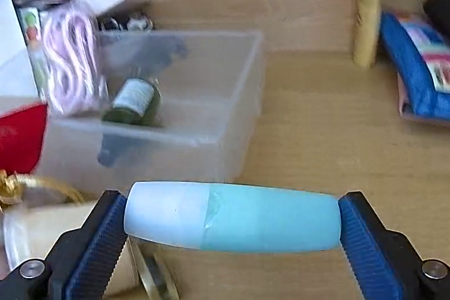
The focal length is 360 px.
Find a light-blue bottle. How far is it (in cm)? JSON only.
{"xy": [234, 224], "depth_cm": 10.6}
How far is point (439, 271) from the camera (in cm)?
6.8
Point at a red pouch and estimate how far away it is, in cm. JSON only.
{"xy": [3, 141], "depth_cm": 18.7}
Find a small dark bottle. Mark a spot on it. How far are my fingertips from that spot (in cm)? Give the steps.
Where the fingertips would meet: at (233, 206), depth ~ 12.9 cm
Small dark bottle: at (136, 100), depth ~ 29.5 cm
Forward = object depth - fingertip depth = 29.5 - 12.9 = 16.6 cm
Right of the fingertips ~ -8.1 cm
Down from the fingertips ~ -4.3 cm
Straight-line distance = sqrt(forward**2 + right**2 + down**2) = sqrt(16.6**2 + (-8.1)**2 + (-4.3)**2) = 19.0 cm
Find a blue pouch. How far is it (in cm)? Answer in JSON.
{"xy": [439, 77], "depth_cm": 27.6}
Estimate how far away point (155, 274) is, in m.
0.18
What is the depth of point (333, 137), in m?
0.31
